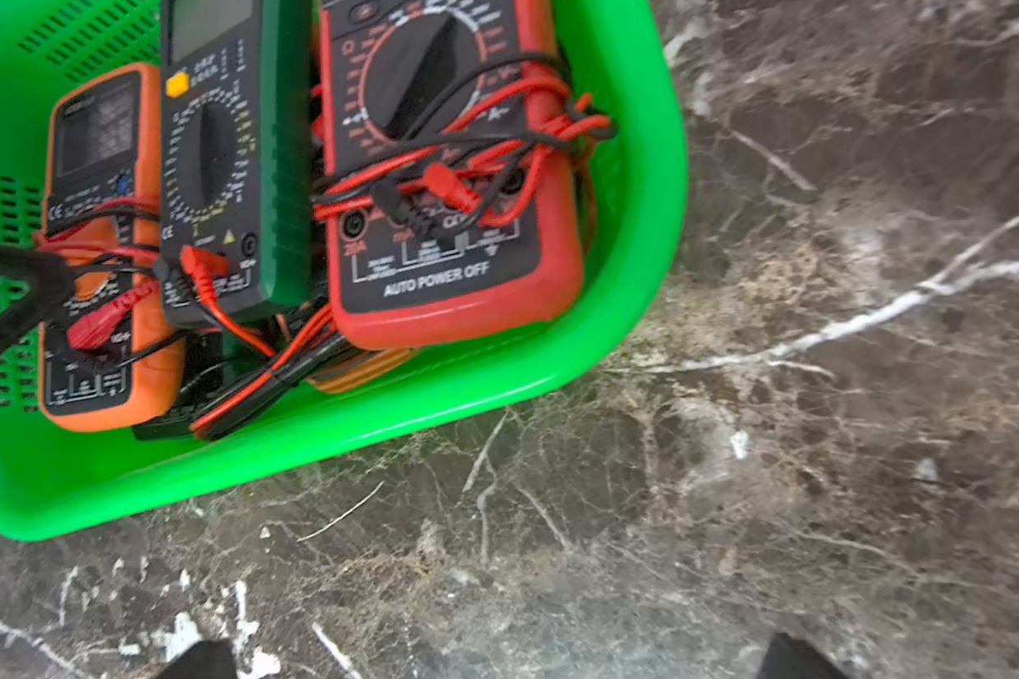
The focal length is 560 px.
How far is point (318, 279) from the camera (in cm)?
25.9
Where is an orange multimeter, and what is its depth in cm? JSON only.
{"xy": [112, 346], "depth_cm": 26.7}
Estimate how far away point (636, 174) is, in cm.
17.1
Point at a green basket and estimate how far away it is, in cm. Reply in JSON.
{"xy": [68, 21], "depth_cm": 30.0}
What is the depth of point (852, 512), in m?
0.23
